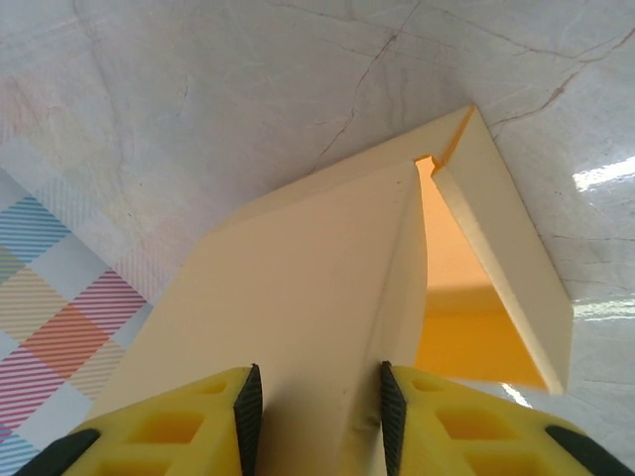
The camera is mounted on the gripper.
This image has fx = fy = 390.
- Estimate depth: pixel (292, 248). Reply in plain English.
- Pixel (292, 248) is at a depth of 0.139 meters.
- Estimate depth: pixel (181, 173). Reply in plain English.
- Pixel (181, 173) is at a depth of 0.278 meters.
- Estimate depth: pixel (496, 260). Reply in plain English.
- Pixel (496, 260) is at a depth of 0.125 meters.
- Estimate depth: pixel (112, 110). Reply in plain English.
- Pixel (112, 110) is at a depth of 0.272 meters.
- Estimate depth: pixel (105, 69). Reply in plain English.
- Pixel (105, 69) is at a depth of 0.241 meters.
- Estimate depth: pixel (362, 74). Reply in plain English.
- Pixel (362, 74) is at a depth of 0.146 meters.
